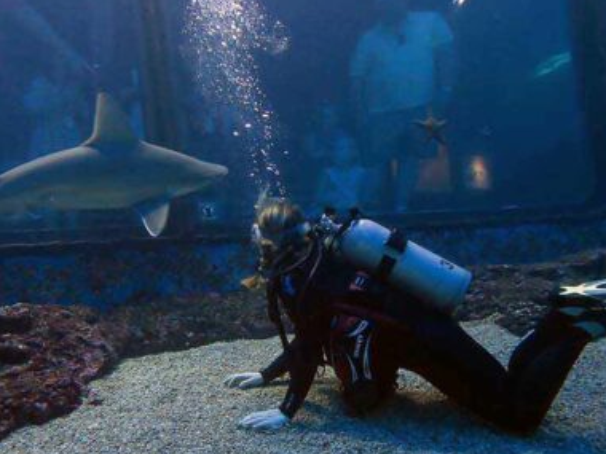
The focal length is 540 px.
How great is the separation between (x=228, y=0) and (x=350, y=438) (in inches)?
491

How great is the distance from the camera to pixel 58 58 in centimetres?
1262

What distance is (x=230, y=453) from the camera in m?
2.52

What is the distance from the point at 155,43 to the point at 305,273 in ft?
17.1

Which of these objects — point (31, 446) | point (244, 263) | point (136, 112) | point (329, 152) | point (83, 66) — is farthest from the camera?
point (329, 152)

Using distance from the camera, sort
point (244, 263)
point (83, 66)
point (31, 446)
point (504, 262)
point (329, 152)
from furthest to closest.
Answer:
point (329, 152) → point (83, 66) → point (504, 262) → point (244, 263) → point (31, 446)

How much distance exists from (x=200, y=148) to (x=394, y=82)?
8121 mm

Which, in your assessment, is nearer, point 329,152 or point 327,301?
point 327,301

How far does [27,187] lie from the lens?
580 cm

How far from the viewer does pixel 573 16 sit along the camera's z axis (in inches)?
372

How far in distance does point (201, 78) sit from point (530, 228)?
19.7 feet

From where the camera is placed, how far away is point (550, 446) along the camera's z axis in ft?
8.85

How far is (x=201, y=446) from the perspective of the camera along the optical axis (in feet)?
8.52

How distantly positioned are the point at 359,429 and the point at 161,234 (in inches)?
165

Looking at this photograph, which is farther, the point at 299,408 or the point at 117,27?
the point at 117,27

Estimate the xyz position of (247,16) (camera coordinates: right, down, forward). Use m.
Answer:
(-1.59, -5.97, 15.54)

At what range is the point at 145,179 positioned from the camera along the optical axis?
6.40 m

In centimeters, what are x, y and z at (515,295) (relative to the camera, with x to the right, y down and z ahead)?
(205, 67, 530)

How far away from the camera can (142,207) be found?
652cm

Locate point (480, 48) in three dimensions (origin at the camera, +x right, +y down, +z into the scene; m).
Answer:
(6.06, -6.10, 19.05)

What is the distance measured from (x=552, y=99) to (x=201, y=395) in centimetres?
1890

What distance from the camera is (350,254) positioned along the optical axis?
3050 millimetres

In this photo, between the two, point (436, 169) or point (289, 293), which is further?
point (436, 169)
